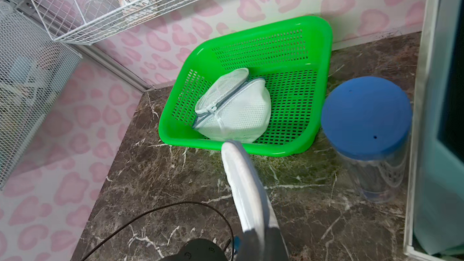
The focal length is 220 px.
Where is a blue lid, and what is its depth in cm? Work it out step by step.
Location: (366, 111)
Endpoints: (359, 159), (372, 76)
Size in pixels = √((372 − 359)² + (159 − 76)²) = 84 px
True size ≈ 6.9 cm
Depth = focal length × true size ÷ size in pixels = 220 × 6.9 ÷ 84 = 18.1 cm
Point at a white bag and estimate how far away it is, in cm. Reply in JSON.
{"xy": [234, 108], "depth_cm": 47.6}
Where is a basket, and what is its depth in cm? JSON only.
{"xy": [283, 50], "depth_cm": 48.9}
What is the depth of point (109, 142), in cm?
75.0
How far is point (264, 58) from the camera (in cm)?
52.3
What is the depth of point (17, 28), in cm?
51.1
